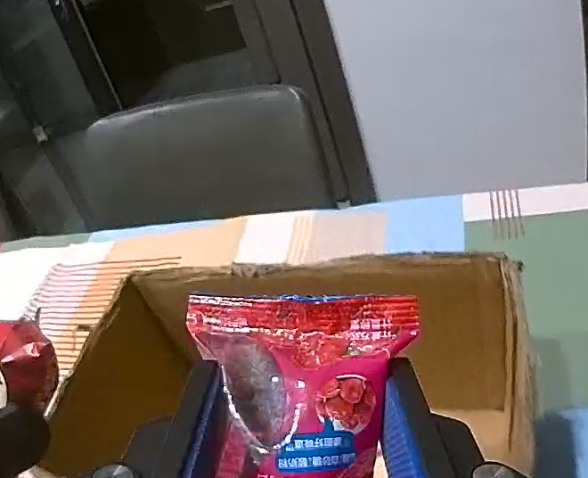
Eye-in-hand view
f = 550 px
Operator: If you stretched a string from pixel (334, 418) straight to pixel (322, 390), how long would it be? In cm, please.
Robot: As the crow flies, pixel (334, 418) to pixel (322, 390) is 0.7 cm.
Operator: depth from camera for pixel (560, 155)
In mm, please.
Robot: From where the picture was taken, pixel (560, 155) is about 1323 mm away.
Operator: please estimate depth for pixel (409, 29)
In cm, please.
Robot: Seen from the camera, pixel (409, 29) lies at a depth of 120.4 cm.
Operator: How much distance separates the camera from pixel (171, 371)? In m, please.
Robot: The distance between the lens and pixel (171, 371) is 0.374 m.
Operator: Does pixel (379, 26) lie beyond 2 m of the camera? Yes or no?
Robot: No
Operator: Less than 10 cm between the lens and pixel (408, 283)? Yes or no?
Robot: No
